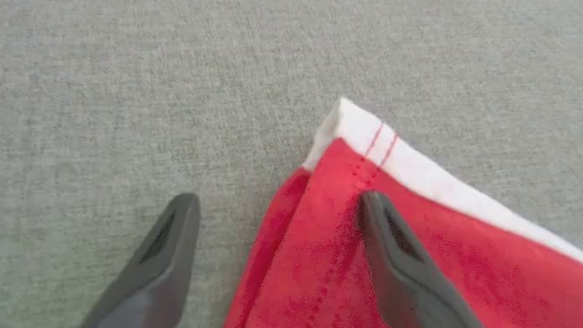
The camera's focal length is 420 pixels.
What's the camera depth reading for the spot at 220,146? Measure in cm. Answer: 12.1 cm
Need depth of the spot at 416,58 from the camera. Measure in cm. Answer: 15.5 cm
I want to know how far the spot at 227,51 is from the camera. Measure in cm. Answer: 14.0 cm
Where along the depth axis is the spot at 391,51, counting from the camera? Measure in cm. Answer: 15.5 cm
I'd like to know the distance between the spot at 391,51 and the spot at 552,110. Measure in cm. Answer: 6.1 cm
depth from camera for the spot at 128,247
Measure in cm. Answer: 10.1 cm
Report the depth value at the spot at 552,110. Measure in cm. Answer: 15.6 cm
